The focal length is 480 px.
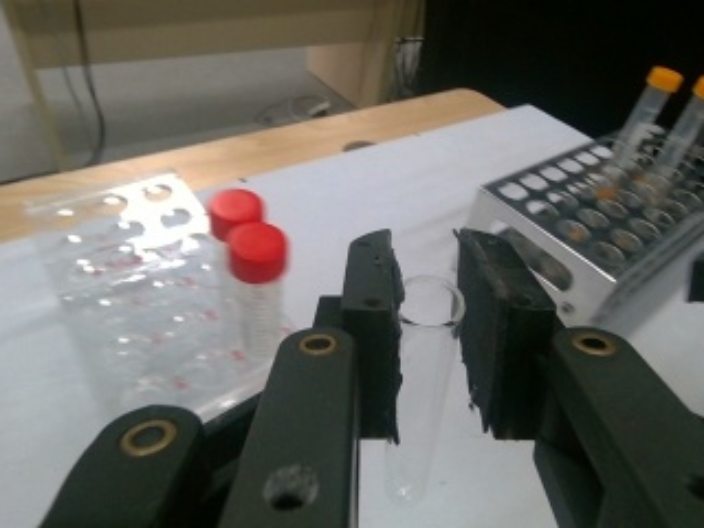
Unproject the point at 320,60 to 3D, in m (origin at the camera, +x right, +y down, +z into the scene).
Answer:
(-0.145, -0.945, 2.212)

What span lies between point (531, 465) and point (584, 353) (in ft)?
0.69

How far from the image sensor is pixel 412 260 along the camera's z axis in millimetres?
357

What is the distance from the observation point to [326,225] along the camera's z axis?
37.6 centimetres

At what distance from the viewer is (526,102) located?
1267mm

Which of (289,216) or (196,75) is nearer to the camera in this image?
(289,216)

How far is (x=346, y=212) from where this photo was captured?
390 mm

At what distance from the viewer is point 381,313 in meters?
0.08

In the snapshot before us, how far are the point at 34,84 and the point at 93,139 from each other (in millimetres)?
298

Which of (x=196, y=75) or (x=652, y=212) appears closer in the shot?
(x=652, y=212)

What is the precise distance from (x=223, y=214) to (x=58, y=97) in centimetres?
195.9

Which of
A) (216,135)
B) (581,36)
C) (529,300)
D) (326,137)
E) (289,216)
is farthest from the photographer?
(216,135)

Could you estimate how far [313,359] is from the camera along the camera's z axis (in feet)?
0.23

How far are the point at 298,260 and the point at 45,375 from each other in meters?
0.16

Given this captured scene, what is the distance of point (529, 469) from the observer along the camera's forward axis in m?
0.25

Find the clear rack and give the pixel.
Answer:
(119, 298)

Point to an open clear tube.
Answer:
[416,386]

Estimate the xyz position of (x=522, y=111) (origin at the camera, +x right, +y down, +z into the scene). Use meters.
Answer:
(0.211, -0.189, 0.578)

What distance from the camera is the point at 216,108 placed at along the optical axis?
6.278ft
